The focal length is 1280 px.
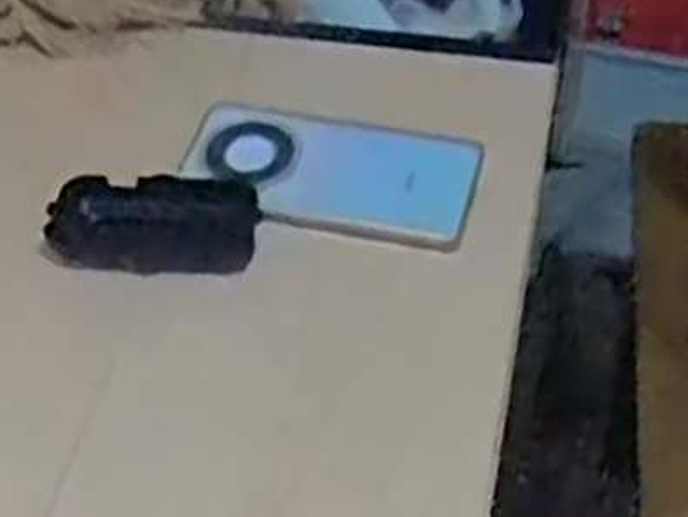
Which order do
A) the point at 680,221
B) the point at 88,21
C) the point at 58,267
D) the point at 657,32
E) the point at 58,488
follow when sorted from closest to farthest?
the point at 58,488
the point at 58,267
the point at 88,21
the point at 680,221
the point at 657,32

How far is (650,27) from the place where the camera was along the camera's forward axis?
4.255ft

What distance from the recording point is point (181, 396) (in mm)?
621

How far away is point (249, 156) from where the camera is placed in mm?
716

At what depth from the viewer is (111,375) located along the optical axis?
626mm

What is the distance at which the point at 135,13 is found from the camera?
790 mm

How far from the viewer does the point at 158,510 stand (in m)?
0.589

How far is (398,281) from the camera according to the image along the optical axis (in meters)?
0.667

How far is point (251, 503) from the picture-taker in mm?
592

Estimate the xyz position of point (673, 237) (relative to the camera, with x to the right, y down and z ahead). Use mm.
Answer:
(225, -14, 878)

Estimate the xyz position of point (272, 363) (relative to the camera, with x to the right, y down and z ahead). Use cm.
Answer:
(-3.5, 5.1, 63.3)

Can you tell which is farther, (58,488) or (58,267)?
(58,267)

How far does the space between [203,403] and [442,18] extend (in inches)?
21.94

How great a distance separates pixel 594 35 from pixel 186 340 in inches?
31.81

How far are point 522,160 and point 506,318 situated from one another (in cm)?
10.0

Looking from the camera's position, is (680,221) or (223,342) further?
(680,221)

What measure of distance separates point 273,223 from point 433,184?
8.9cm

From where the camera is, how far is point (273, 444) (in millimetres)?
608

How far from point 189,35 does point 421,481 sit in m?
0.335

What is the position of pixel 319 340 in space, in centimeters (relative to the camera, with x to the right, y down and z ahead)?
(-1.2, 4.1, 64.4)

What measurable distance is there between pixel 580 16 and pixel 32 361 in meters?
0.841

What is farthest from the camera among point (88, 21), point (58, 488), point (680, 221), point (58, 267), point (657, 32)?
point (657, 32)
